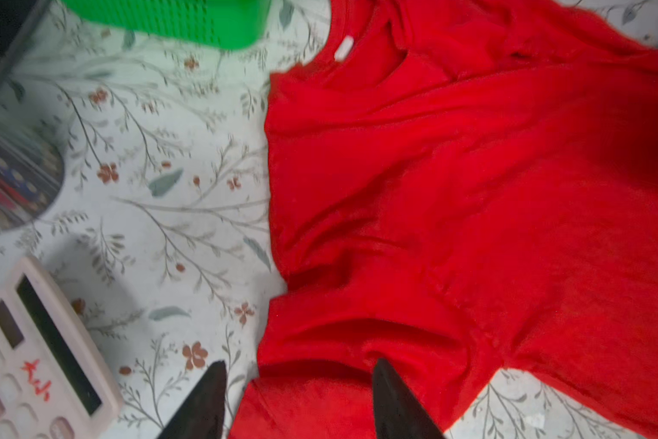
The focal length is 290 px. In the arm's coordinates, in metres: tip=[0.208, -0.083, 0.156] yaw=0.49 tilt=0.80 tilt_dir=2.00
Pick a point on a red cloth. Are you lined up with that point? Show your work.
Red cloth: pixel (491, 160)
Spot straight below the gripper: (283, 343)
Offset right in the image ≈ 0.194 m
Offset up in the image ≈ 0.148 m
Image right, in the arm's axes = (cos(yaw), sin(yaw)) = (cos(0.49), sin(0.49)) = (0.882, 0.471)
Image up, in the arm's axes = (-sin(yaw), cos(yaw)) = (-0.471, 0.882)
Move = offset right · image right + offset up · image up = 0.194 · (0.882, 0.471) + 0.148 · (-0.471, 0.882) = (0.101, 0.222) m
New position = tip + move = (0.208, -0.083) + (0.101, 0.222) = (0.309, 0.139) m
Length of the move = √(0.101² + 0.222²) = 0.244 m
Lined up (within 0.02 m)? 0.244 ≥ 0.02, so no
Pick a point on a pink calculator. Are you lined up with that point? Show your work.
Pink calculator: pixel (6, 398)
Spot straight below the gripper: (283, 343)
Offset right in the image ≈ -0.177 m
Offset up in the image ≈ -0.028 m
Image right, in the arm's axes = (cos(yaw), sin(yaw)) = (cos(0.49), sin(0.49)) = (0.882, 0.471)
Image up, in the arm's axes = (-sin(yaw), cos(yaw)) = (-0.471, 0.882)
Move = offset right · image right + offset up · image up = -0.177 · (0.882, 0.471) + (-0.028) · (-0.471, 0.882) = (-0.143, -0.108) m
New position = tip + move = (0.208, -0.083) + (-0.143, -0.108) = (0.065, -0.191) m
Length of the move = √((-0.143)² + (-0.108)²) = 0.179 m
Lined up (within 0.02 m)? 0.179 ≥ 0.02, so no
